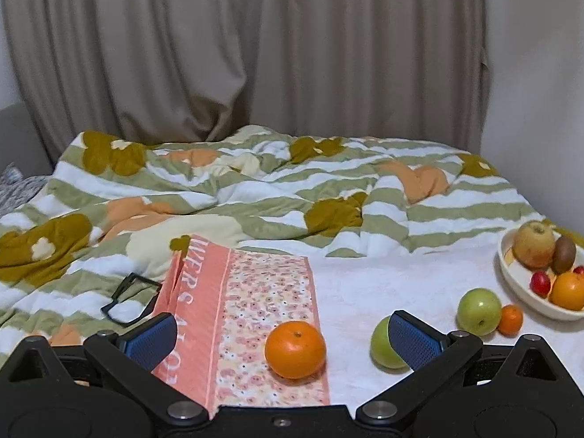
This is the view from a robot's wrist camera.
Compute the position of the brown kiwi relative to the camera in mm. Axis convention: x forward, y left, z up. (360, -421, -23)
